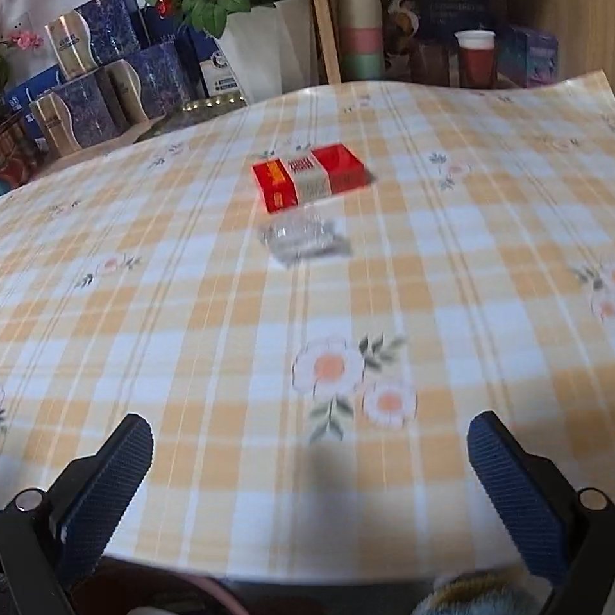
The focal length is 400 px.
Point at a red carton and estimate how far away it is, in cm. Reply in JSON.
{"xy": [327, 170], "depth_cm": 31.5}
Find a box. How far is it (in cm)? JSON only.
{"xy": [77, 115], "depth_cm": 69.0}
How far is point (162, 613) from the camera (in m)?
0.30
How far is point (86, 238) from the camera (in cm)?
36.6
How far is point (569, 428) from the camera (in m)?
0.16
